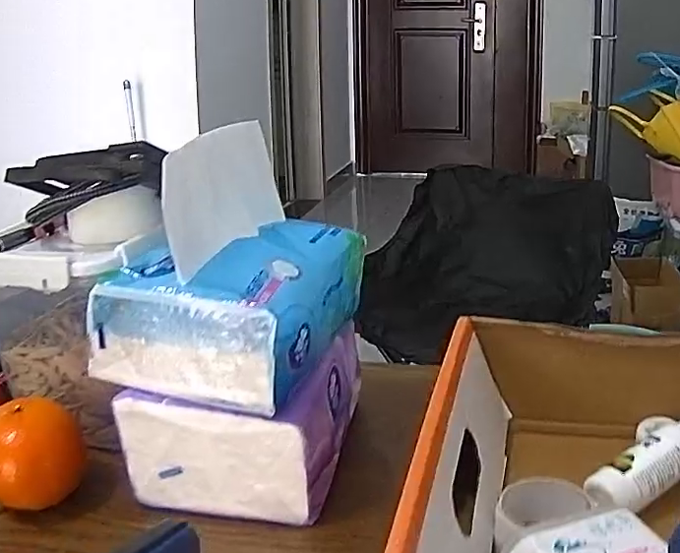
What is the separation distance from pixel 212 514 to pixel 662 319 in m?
1.86

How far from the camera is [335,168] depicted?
427.3 centimetres

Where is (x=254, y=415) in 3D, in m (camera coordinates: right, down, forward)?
(-0.039, 0.062, 0.325)

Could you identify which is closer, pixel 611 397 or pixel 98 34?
pixel 611 397

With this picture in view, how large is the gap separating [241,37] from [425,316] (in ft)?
6.11

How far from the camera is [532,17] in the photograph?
4103 mm

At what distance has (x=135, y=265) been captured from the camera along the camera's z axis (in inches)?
14.00

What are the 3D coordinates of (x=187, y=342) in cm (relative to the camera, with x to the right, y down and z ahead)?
(-6.8, 2.8, 32.0)

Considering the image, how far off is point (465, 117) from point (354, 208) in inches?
42.52

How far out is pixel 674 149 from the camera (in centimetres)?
226.7

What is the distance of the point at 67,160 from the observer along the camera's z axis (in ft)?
1.31

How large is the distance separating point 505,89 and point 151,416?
13.978ft

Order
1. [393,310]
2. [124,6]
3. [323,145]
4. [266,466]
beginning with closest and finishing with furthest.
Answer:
[266,466], [393,310], [124,6], [323,145]

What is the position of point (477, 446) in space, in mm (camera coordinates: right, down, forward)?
(64, 80, 336)

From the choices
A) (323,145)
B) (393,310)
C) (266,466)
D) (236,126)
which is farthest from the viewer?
(323,145)

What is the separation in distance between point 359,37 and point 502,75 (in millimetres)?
903

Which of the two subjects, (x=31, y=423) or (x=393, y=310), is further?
(x=393, y=310)

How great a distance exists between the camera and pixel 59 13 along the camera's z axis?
8.304ft

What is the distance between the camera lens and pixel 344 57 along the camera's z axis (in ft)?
14.19

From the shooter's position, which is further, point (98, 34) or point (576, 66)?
point (576, 66)

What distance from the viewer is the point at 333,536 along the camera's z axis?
33.3 cm

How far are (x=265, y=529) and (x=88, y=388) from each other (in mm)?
135

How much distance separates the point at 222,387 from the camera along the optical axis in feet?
1.05
